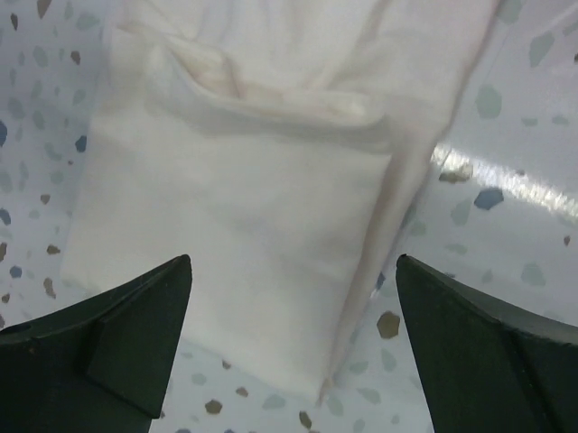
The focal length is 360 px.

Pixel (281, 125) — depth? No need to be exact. 9 inches
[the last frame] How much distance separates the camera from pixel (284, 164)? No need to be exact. 9 inches
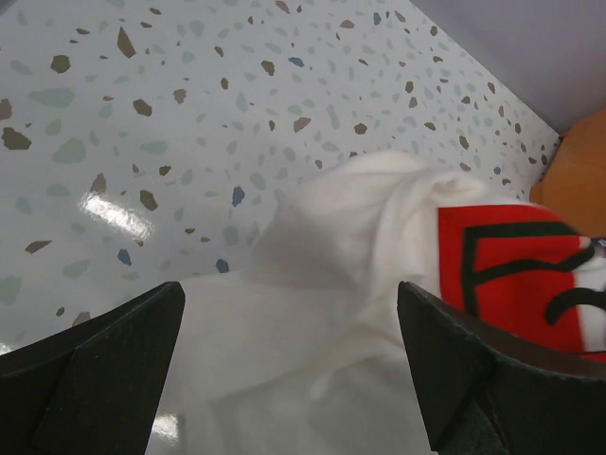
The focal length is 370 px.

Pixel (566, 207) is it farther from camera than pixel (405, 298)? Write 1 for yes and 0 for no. 1
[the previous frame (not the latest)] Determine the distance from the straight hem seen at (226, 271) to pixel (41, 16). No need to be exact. 10 inches
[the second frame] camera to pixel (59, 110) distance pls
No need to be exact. 13 inches
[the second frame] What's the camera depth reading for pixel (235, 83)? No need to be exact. 16 inches
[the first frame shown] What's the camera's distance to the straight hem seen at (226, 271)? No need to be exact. 10 inches
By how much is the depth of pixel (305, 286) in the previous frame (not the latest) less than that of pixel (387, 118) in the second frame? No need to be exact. 9 inches
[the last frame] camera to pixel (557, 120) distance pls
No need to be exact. 24 inches
